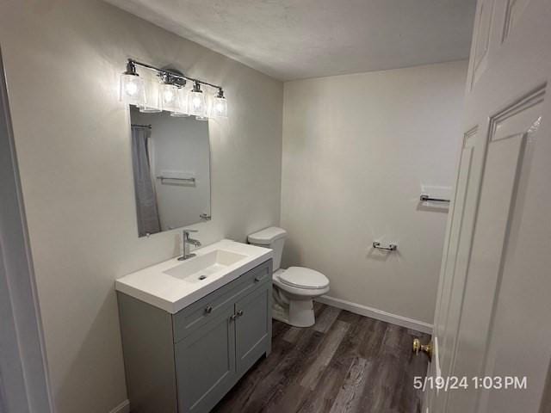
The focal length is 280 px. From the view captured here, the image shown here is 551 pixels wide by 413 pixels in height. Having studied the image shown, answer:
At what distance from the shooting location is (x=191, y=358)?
1479 millimetres

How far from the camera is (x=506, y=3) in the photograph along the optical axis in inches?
18.8

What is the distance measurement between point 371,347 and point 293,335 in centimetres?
66

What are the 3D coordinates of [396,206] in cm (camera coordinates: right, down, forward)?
(109, 0, 247)

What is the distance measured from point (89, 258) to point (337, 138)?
2193 millimetres

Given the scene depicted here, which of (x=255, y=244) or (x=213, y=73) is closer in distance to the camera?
(x=213, y=73)

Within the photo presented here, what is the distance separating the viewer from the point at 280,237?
8.94 feet

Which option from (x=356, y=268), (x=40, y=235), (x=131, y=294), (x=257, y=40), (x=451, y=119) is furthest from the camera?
(x=356, y=268)

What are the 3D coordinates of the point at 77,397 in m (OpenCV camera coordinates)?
(-1.03, 0.99, 1.43)

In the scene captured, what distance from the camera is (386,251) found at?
2.58 m

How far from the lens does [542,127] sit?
28 cm

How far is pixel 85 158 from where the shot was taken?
136 centimetres

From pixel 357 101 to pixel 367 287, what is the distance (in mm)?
1784

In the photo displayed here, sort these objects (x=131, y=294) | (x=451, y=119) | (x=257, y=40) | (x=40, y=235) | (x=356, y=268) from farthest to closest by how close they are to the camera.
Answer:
(x=356, y=268), (x=451, y=119), (x=257, y=40), (x=131, y=294), (x=40, y=235)

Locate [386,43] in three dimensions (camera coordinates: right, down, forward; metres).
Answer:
(0.74, -1.09, 1.84)

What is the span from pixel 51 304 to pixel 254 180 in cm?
170

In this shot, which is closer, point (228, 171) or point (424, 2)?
point (424, 2)

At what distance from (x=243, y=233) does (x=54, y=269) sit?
1.44 m

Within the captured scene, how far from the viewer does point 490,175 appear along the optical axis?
48 centimetres

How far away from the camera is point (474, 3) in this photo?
134cm

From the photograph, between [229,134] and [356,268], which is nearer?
[229,134]

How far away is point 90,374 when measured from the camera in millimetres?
1482

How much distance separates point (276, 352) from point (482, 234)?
211 centimetres
